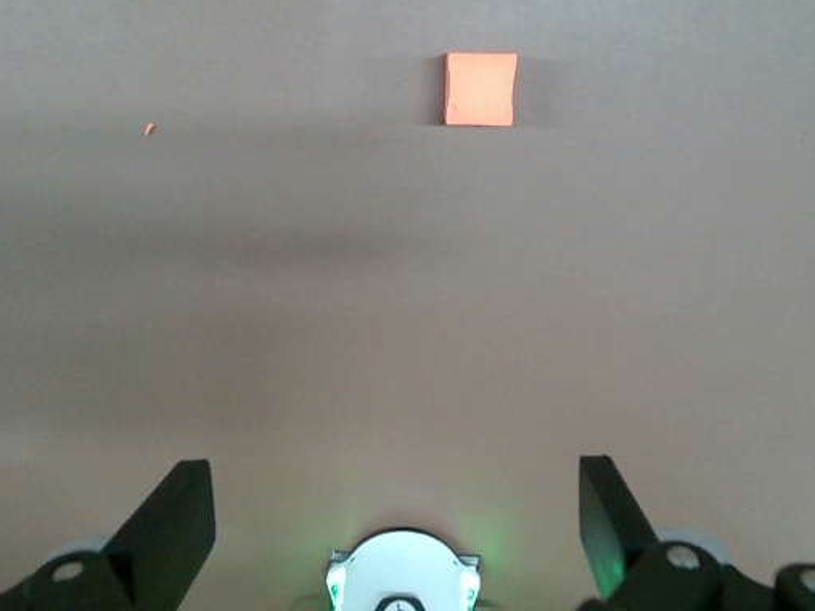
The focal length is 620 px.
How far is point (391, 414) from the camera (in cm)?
70.8
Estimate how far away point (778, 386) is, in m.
0.693
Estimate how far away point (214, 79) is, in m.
0.596
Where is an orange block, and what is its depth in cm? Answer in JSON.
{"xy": [478, 77], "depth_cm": 56.6}
